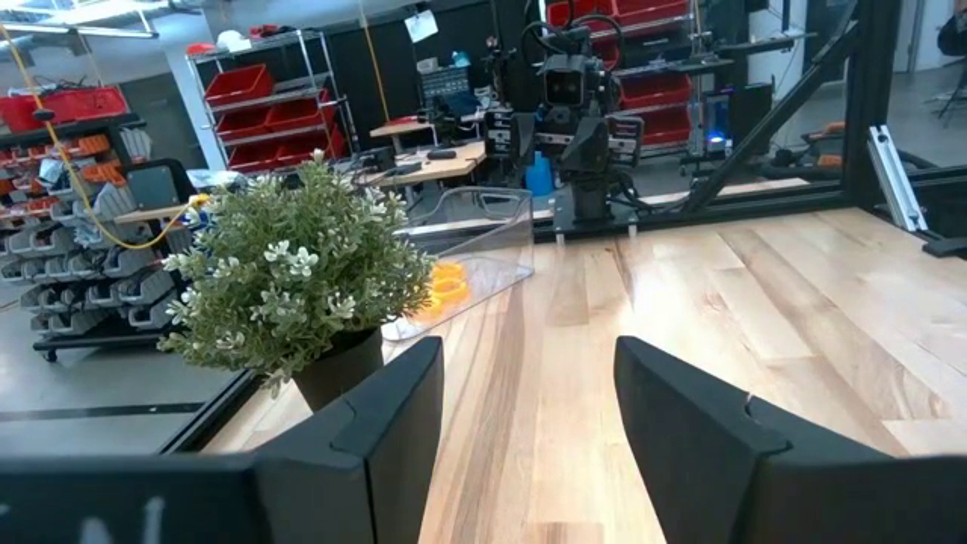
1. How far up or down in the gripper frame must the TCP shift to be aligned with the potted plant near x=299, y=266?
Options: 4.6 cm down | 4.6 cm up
4.6 cm down
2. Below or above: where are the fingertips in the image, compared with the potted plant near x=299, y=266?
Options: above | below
below
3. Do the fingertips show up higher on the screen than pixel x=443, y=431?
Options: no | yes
yes
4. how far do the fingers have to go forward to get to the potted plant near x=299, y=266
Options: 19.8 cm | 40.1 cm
19.8 cm
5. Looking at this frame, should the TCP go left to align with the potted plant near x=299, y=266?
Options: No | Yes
Yes
